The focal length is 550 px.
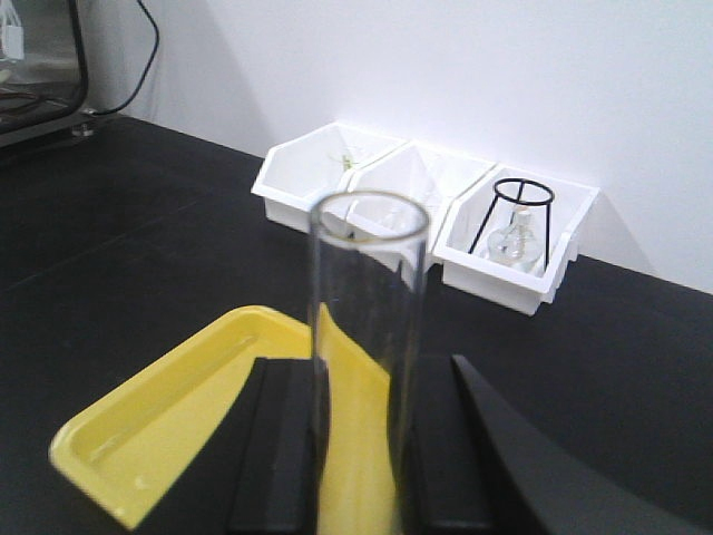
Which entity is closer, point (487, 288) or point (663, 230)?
point (487, 288)

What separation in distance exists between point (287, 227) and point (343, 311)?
808 millimetres

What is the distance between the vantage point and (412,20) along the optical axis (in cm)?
86.9

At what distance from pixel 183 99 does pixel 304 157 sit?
418 millimetres

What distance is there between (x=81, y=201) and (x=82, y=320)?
34.0 centimetres

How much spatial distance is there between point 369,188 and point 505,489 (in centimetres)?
77.4

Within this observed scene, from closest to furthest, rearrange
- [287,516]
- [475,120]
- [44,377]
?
[287,516]
[44,377]
[475,120]

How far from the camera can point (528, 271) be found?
787 millimetres

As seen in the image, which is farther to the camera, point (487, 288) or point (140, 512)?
point (487, 288)

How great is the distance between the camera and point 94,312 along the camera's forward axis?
678 mm

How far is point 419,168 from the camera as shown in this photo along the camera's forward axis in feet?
3.103

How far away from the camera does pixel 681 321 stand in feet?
2.416

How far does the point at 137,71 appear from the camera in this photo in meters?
1.234

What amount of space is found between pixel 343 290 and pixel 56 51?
120.3cm

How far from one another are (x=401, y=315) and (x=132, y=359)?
0.586m

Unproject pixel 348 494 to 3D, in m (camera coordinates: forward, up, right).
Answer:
(0.096, -0.043, -0.001)

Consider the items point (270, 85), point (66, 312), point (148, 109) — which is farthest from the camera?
point (148, 109)

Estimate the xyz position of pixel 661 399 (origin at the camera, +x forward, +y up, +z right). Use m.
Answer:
(0.609, -0.166, 0.336)

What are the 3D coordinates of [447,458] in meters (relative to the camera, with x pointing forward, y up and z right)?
(0.088, -0.033, 0.015)

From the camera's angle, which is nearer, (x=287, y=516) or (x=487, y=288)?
(x=287, y=516)

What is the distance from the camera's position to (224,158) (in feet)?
3.727

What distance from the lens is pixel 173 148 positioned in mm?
1161

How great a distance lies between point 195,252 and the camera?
0.810 meters
